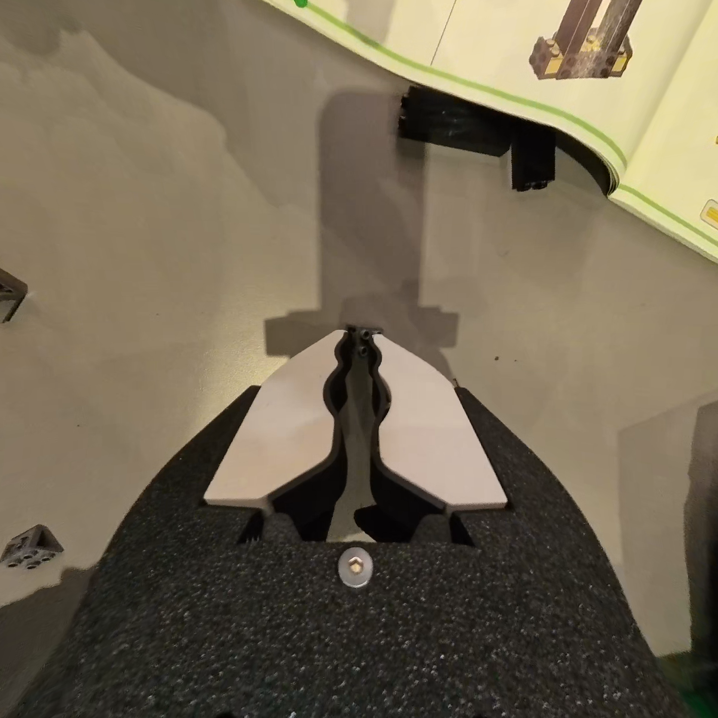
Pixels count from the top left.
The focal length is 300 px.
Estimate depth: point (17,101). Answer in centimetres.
That's 11.7 centimetres.
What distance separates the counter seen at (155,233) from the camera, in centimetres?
Roughly 13.2 centimetres from the viewpoint.
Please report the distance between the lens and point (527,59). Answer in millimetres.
It's about 123 millimetres away.
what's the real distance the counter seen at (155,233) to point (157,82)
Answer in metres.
~0.057 metres
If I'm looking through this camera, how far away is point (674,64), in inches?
Estimated at 5.1 inches.
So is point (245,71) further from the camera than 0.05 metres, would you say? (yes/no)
Yes
